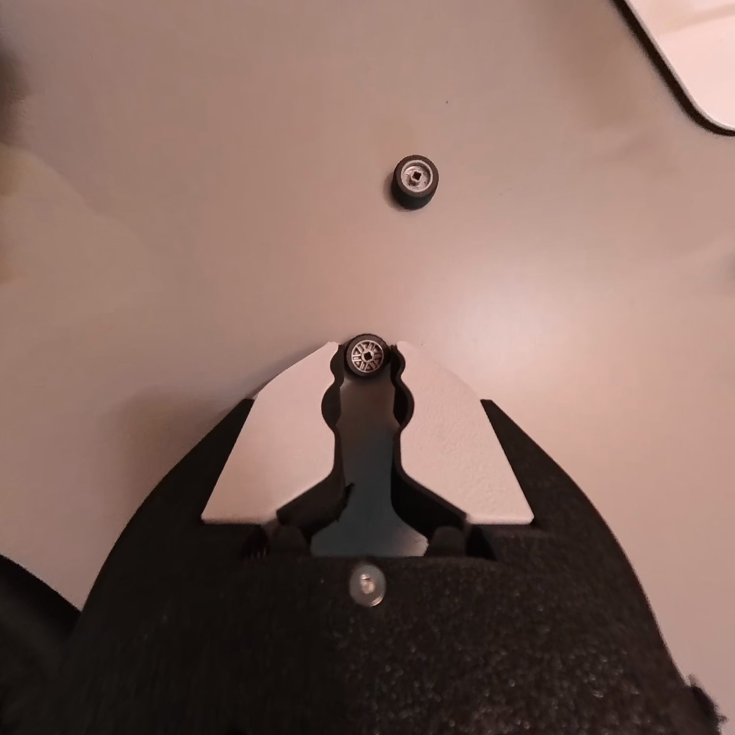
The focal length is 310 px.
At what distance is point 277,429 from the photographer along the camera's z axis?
0.084 meters

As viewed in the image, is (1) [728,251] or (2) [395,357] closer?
(2) [395,357]

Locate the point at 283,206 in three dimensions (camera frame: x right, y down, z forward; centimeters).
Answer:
(-4.0, -7.7, 14.7)

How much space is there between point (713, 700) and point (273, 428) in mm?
254

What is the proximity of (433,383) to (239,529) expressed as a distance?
0.068m

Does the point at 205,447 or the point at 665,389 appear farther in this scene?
the point at 665,389

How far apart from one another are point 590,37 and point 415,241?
0.441ft

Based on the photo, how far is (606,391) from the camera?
0.151m

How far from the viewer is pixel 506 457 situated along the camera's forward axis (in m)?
0.076

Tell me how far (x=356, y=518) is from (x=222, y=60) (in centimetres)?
22.7

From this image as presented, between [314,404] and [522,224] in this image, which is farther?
[522,224]

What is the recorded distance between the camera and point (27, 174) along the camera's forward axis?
0.143 metres

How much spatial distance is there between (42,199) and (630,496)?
0.313 metres

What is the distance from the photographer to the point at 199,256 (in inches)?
5.74

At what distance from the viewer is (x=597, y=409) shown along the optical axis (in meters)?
0.151

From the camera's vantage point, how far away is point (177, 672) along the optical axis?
0.134ft

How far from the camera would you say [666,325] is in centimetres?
15.3

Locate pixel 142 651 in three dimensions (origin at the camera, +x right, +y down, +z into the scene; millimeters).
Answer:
(-31, 39, 43)

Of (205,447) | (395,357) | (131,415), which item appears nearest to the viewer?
(205,447)

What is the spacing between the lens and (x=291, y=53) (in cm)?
14.8

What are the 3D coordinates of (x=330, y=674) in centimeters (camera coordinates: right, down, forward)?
(-0.5, 4.0, 4.1)

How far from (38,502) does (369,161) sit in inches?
8.68

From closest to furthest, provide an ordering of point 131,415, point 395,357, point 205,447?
point 205,447, point 395,357, point 131,415
